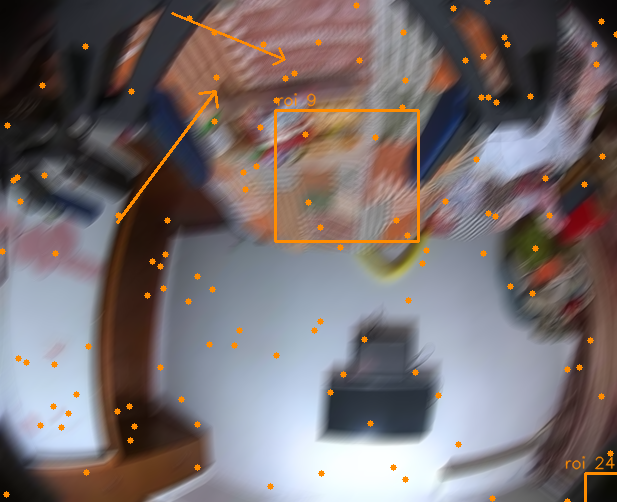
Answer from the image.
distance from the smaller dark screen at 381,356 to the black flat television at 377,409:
0.37 metres
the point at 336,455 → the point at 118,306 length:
2.10 metres
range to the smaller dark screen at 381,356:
1.36 metres
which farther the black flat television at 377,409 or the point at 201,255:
the point at 201,255
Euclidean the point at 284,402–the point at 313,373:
0.33 metres
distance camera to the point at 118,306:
1.51 metres
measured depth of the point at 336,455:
1.24 metres
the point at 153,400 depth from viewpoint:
1.69 metres
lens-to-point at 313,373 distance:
1.51 metres
